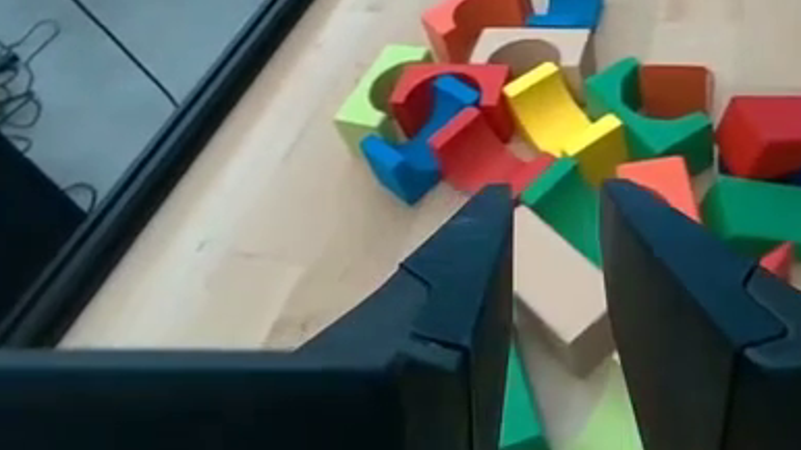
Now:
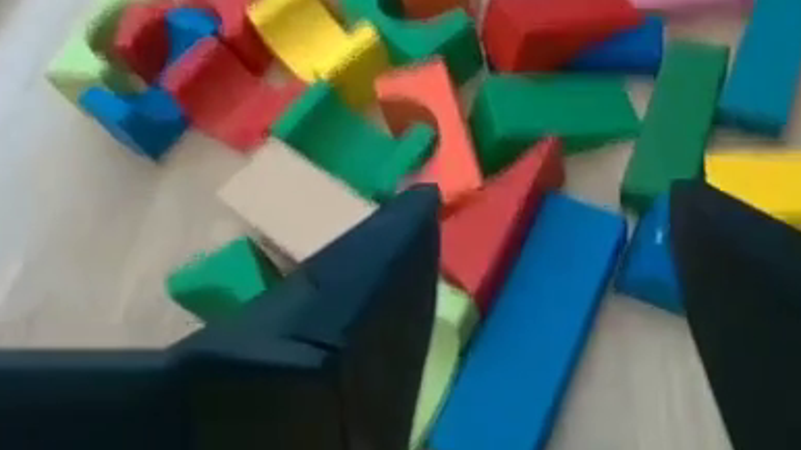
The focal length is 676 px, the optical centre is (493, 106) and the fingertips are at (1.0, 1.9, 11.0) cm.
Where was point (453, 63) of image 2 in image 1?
[691, 161]
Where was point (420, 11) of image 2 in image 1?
[659, 107]
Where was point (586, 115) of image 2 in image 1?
out of view
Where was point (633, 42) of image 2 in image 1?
out of view
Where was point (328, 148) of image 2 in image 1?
[568, 220]
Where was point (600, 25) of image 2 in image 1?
out of view
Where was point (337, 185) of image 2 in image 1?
[579, 256]
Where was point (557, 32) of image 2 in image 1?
[793, 144]
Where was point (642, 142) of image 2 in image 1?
out of view
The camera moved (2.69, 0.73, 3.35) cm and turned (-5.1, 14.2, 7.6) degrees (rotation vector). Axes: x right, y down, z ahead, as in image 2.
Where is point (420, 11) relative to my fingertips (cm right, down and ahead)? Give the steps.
Match in image 1: (659, 107)
Lens distortion: small
With the camera's turn undone = (659, 107) rotated by (5.1, -14.2, -7.6) degrees = (484, 37)
Parallax in x = 484 - 420 = 64 px
Pixels from centre = 484 - 493 = -9 px
Depth = (focal length * move right - pixels from centre * move ahead) / parallax = (676 * 2.69 - (-9) * 3.35) / 64 = (1818.44 - (-30.15)) / 64 = 1848.59 / 64 = 28.9 cm
Right of the camera = (x - centre x) * depth / focal length = (420 - 493) * 28.9 / 676 = -3.1 cm
Down from the camera = (y - centre y) * depth / focal length = (11 - 106) * 28.9 / 676 = -4.1 cm
From the fingertips = (right, down, depth) - fingertips = (-3.1, -4.1, 28.9) - (1.0, 1.9, 11.0) = (-4.1, -6.0, 17.9) cm
Between the fingers? no
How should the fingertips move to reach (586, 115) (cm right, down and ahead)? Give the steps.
Match in image 1: out of view, so can't triangulate
Estimated depth: about 25.9 cm
Right of the camera = (x - centre x) * depth / focal length = (586 - 493) * 25.9 / 676 = 3.6 cm
Down from the camera = (y - centre y) * depth / focal length = (115 - 106) * 25.9 / 676 = 0.3 cm
From the fingertips = (right, down, depth) - fingertips = (3.6, 0.3, 25.9) - (1.0, 1.9, 11.0) = (2.6, -1.6, 14.9) cm
Between the fingers? no
